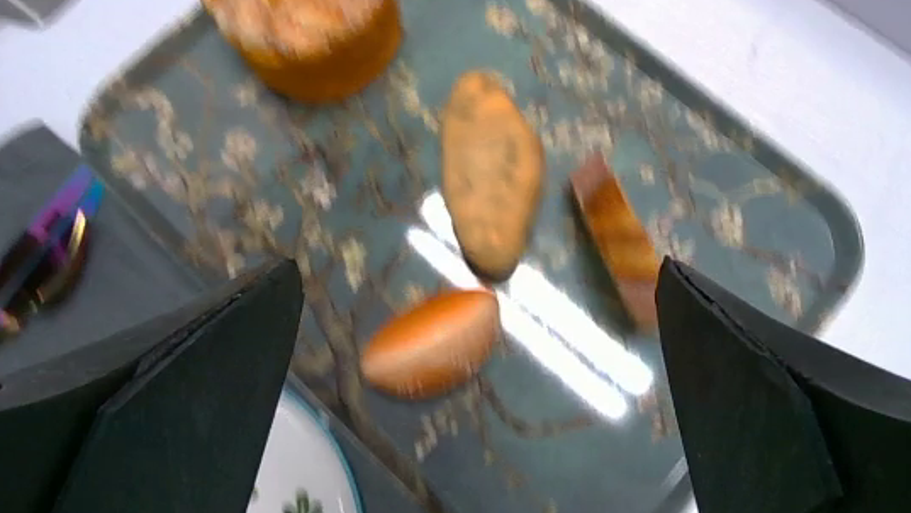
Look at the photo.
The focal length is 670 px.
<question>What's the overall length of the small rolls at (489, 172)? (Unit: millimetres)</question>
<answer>Somewhere around 132 mm.</answer>
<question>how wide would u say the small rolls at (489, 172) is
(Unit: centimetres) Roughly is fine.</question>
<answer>6 cm, roughly.</answer>
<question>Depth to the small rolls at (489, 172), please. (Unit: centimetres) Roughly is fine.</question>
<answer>Somewhere near 39 cm.</answer>
